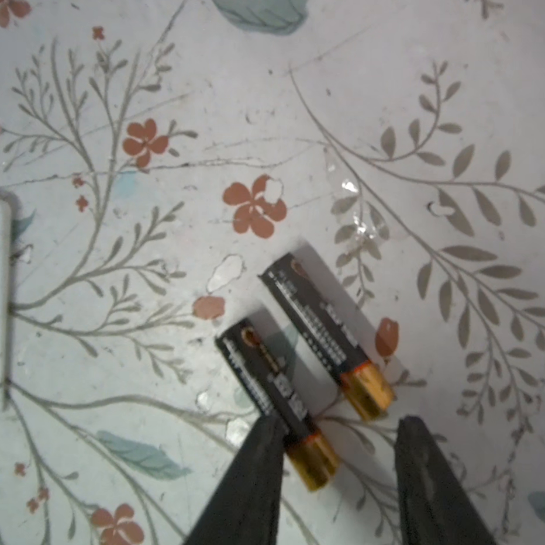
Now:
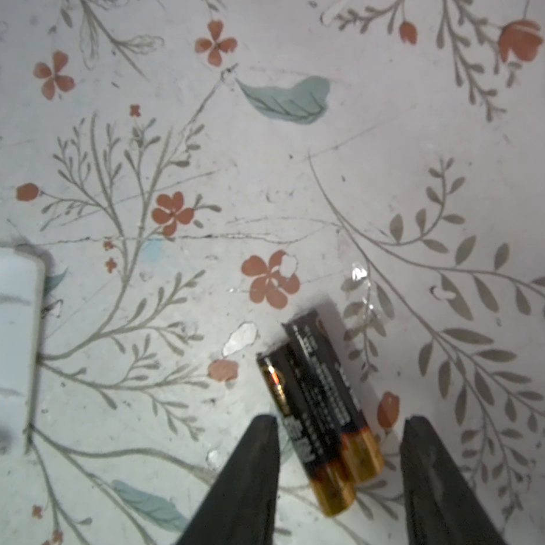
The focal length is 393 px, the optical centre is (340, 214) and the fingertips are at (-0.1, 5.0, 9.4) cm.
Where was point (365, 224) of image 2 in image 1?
[354, 140]
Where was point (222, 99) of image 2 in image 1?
[192, 14]
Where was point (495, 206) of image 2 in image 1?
[494, 111]
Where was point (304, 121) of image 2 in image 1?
[283, 32]
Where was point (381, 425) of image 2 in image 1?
[381, 355]
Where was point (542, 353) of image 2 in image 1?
out of view
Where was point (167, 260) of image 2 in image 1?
[142, 194]
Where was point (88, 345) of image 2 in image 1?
[62, 290]
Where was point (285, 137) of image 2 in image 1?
[263, 51]
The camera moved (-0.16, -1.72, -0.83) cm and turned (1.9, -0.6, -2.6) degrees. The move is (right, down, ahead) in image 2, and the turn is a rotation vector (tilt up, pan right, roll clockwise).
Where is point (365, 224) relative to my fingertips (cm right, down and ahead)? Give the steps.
In image 1: (354, 140)
Lens distortion: small
With the camera's turn undone = (354, 140) rotated by (-1.9, 0.6, 2.6) degrees = (361, 154)
Shift in y = 154 - 224 = -70 px
Pixels from centre = 154 - 214 = -60 px
Depth = (focal length * move down - pixels from centre * move ahead) / shift = (393 * (-1.72) - (-60) * (-0.83)) / (-70) = (-675.96 - 49.8) / (-70) = -725.76 / (-70) = 10.4 cm
Right of the camera = (x - centre x) * depth / focal length = (365 - 340) * 10.4 / 393 = 0.7 cm
Down from the camera = (y - centre y) * depth / focal length = (224 - 214) * 10.4 / 393 = 0.3 cm
Offset = (right, down, depth) - fingertips = (0.7, 0.3, 10.4) - (-0.1, 5.0, 9.4) = (0.8, -4.7, 1.0) cm
Between the fingers? no
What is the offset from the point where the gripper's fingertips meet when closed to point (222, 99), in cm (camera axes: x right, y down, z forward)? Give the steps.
In image 1: (192, 14)
Lens distortion: small
With the camera's turn undone = (192, 14) rotated by (-1.9, 0.6, 2.6) degrees = (208, 25)
Shift in y = 25 - 99 = -74 px
Pixels from centre = 25 - 214 = -189 px
Depth = (focal length * move down - pixels from centre * move ahead) / shift = (393 * (-1.72) - (-189) * (-0.83)) / (-74) = (-675.96 - 156.87) / (-74) = -832.83 / (-74) = 11.3 cm
Right of the camera ~ -3.4 cm
Down from the camera ~ -3.1 cm
Offset = (right, down, depth) - fingertips = (-3.4, -3.1, 11.3) - (-0.1, 5.0, 9.4) = (-3.3, -8.1, 1.9) cm
Between the fingers? no
